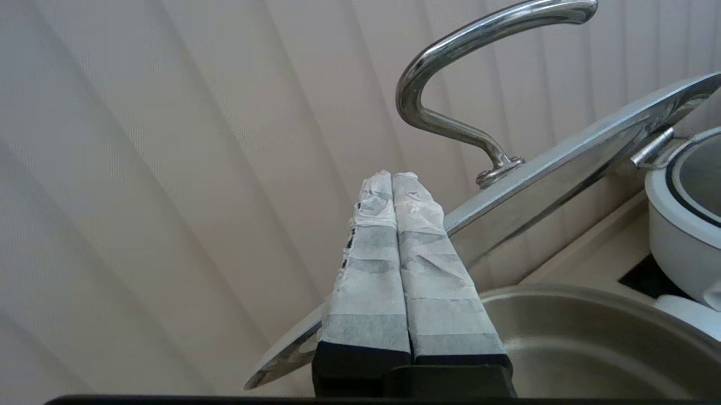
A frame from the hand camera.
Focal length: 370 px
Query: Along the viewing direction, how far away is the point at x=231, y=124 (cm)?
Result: around 31.1 centimeters
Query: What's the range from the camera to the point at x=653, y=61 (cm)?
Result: around 51.4 centimeters
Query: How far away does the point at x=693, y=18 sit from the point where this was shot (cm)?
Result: around 52.2 centimeters
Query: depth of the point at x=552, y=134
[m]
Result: around 0.480 meters
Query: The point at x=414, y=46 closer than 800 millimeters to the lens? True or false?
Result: true
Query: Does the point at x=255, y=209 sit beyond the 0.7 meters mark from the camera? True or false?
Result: false
